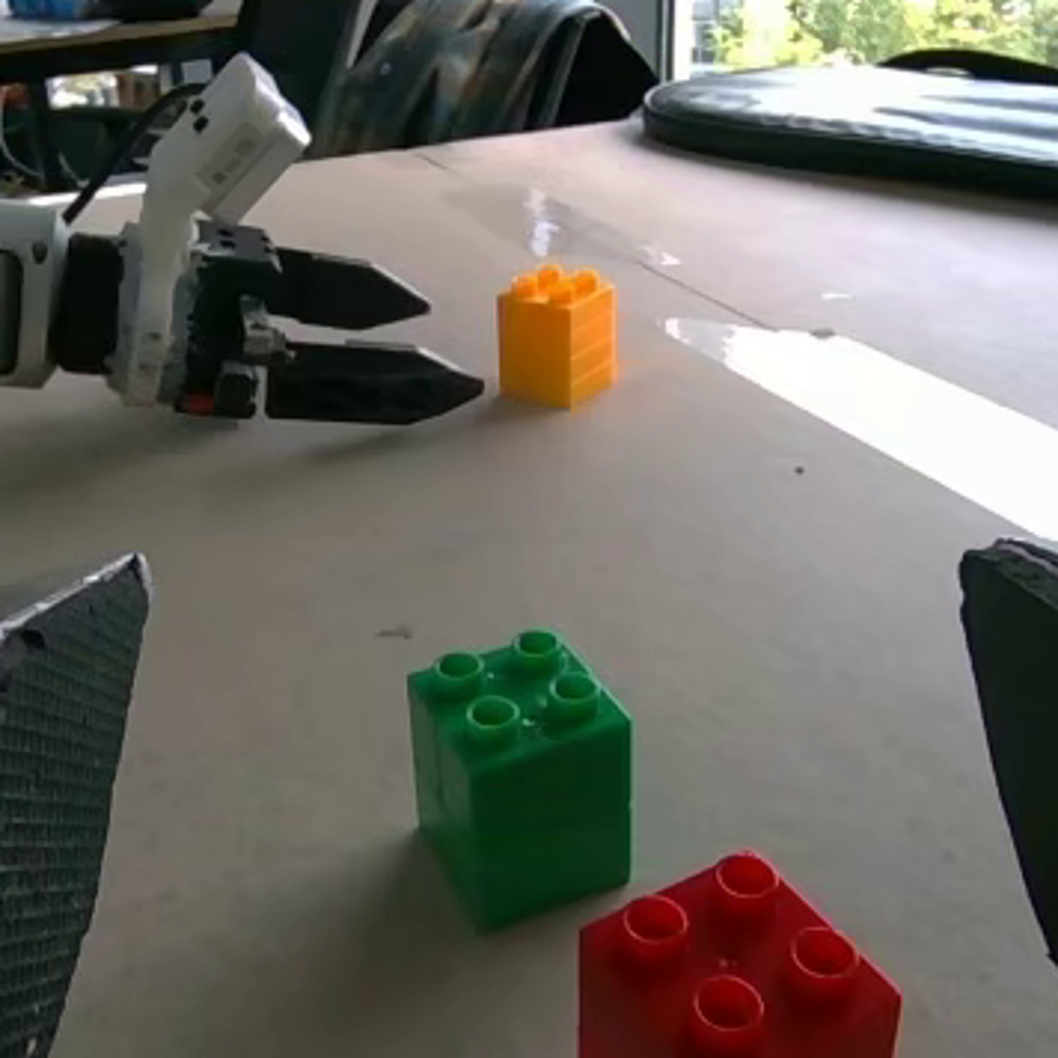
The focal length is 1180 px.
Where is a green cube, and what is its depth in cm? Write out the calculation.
Location: (518, 738)
Edge pixels: (491, 651), (561, 900)
Size in pixels = √((561 − 491)² + (900 − 651)²) = 259 px
Real size ≈ 4.6 cm
Depth = focal length × real size ÷ size in pixels = 1180 × 4.6 ÷ 259 = 21.0 cm
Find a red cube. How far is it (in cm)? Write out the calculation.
Location: (735, 1020)
Edge pixels: (581, 1010), (899, 1010)
Size in pixels = 899 − 581 = 318 px
Real size ≈ 4.2 cm
Depth = focal length × real size ÷ size in pixels = 1180 × 4.2 ÷ 318 = 15.6 cm
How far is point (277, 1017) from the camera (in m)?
0.194
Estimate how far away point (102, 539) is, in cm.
34.3
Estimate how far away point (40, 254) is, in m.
0.371
